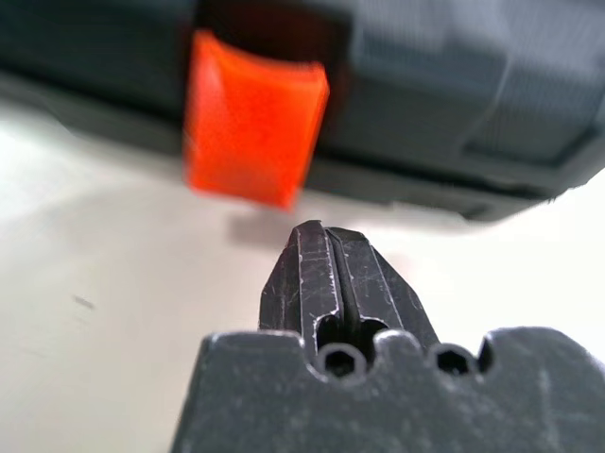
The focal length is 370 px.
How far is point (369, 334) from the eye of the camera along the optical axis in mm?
62

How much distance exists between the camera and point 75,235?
10.9 cm

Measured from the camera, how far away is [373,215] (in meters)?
0.134

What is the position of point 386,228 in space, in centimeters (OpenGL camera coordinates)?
(3.0, -0.1, -13.3)

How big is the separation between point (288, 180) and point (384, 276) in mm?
34

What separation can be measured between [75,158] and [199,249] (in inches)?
1.89

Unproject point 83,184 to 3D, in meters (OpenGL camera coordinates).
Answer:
(-0.066, 0.012, -0.113)

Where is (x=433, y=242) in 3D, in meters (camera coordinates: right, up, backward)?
(0.048, -0.006, -0.137)

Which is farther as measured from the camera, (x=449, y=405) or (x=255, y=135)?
(x=255, y=135)

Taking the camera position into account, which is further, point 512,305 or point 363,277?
point 512,305

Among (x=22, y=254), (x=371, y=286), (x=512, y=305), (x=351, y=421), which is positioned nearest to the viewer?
(x=351, y=421)

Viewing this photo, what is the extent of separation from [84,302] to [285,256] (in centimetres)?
6.5

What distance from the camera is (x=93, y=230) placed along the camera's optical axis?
110 millimetres

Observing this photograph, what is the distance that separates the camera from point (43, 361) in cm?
9.7

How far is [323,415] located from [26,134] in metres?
0.122

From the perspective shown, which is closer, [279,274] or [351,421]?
[351,421]

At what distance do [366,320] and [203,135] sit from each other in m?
0.053

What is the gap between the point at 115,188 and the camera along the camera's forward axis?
11.5cm

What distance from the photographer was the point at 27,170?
11.1cm

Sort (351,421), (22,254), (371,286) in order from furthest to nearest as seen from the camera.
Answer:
(22,254) > (371,286) > (351,421)

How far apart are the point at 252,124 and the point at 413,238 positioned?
0.261 feet

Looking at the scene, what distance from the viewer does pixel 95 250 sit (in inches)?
4.29

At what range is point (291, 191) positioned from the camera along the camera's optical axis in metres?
0.094
